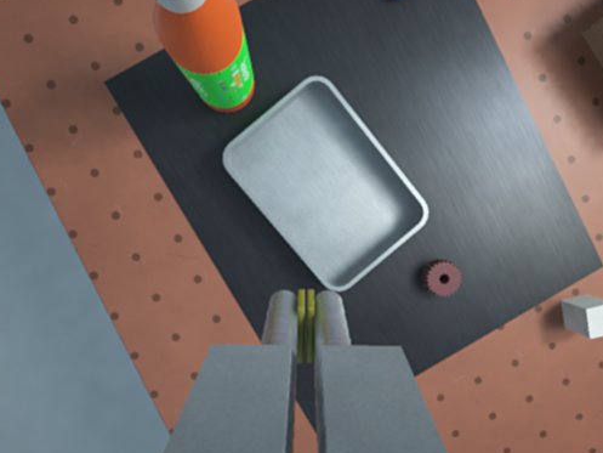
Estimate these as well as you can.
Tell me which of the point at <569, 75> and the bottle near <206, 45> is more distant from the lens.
The point at <569, 75>.

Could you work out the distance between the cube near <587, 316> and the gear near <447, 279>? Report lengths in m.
0.137 m.

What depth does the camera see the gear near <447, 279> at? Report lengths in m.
0.341 m.

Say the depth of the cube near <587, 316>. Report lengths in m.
0.331 m.

